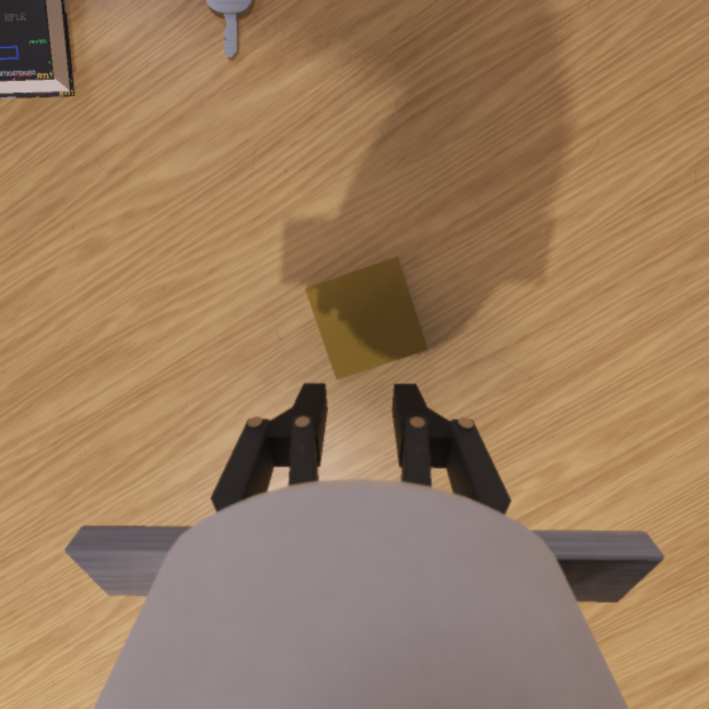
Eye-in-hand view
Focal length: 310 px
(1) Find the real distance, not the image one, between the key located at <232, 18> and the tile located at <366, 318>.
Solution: Estimated: 16.0 cm.
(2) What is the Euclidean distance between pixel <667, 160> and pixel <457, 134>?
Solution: roughly 10.7 cm
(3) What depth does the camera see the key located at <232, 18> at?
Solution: Roughly 15.3 cm.
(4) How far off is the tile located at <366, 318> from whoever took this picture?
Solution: It's roughly 16.6 cm from the lens.
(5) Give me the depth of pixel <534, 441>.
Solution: 17.4 cm.
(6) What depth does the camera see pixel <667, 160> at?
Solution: That's 15.8 cm.
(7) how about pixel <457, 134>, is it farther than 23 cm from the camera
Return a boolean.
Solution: False
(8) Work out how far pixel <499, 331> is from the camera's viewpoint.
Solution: Around 16.8 cm.
